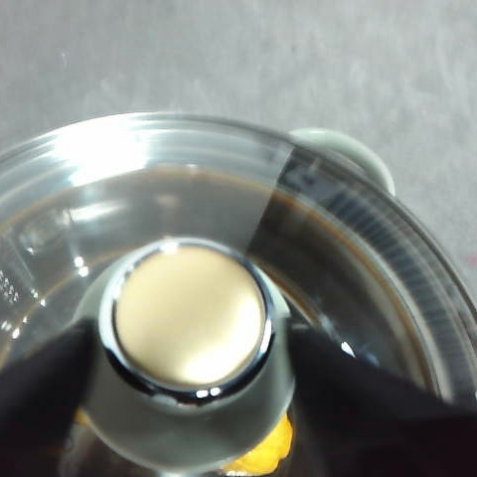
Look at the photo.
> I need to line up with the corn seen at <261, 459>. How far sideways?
Right: 1.3 inches
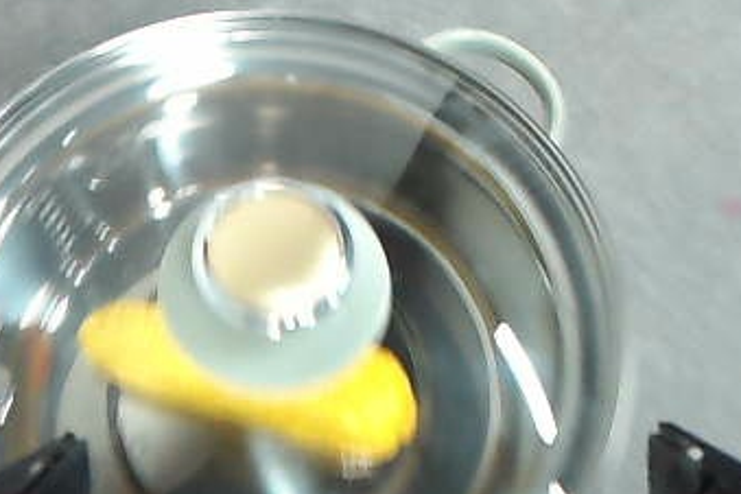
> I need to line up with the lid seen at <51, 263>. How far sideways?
Left: 4.6 inches
